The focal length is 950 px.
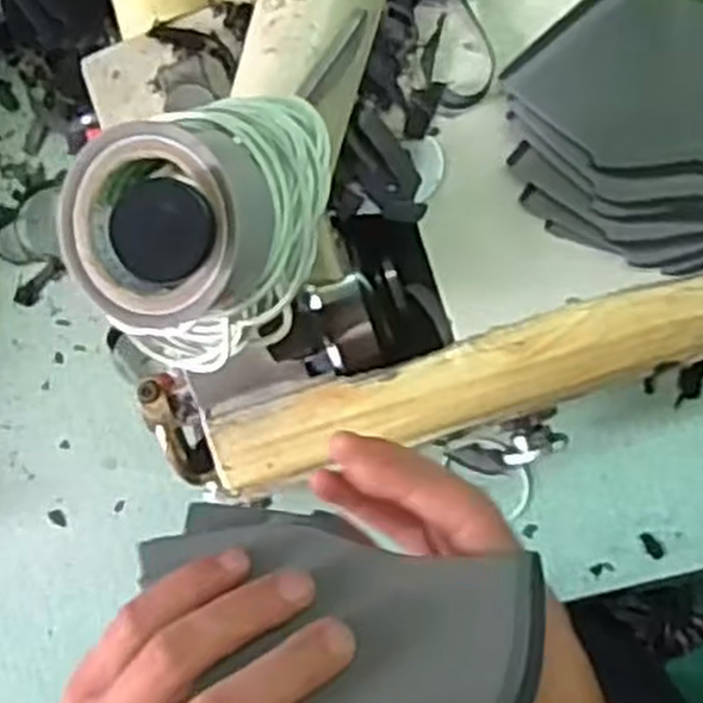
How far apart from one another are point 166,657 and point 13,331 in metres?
0.33

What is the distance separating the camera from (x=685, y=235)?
0.40m

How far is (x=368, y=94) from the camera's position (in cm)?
40.4

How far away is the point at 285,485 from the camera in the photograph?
447 millimetres

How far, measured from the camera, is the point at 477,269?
0.41m

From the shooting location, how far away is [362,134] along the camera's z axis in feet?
1.32

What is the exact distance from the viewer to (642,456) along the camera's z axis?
1.801ft

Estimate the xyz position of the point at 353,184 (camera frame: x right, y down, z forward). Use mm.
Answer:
(0, -74, 411)

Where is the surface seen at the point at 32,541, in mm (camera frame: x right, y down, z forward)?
(-197, 116, 581)

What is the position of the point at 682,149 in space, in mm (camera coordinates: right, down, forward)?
(131, -81, 382)

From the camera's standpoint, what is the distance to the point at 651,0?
1.249 feet

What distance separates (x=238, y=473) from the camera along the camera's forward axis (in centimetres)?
43.4

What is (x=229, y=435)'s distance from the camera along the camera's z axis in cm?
43.0

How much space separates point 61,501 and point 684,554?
1.204 ft

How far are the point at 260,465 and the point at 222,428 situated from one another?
0.02m

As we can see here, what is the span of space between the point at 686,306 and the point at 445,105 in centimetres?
13.2
